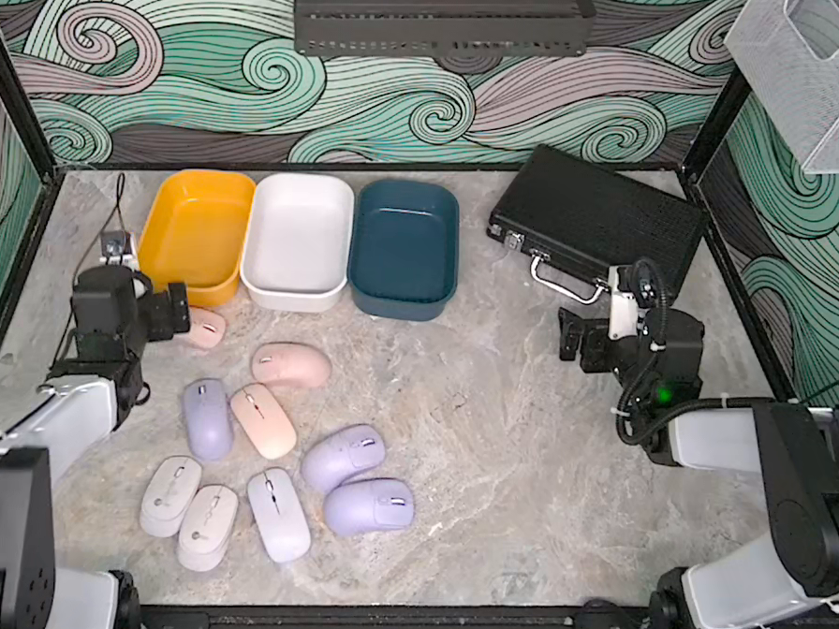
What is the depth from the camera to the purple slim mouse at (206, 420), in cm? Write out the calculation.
Edges: (206, 379), (206, 460)
Real span ≈ 10.5 cm
Span in pixels = 460 − 379 = 81 px
Focal length ≈ 680 px
Distance = focal length × real span / span in pixels = 680 × 10.5 / 81 = 88.1 cm
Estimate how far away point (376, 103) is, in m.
1.185
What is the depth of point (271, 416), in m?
0.915
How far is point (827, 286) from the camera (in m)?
0.949
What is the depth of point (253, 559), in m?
0.814
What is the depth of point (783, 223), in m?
1.040
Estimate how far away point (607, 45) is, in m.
1.088
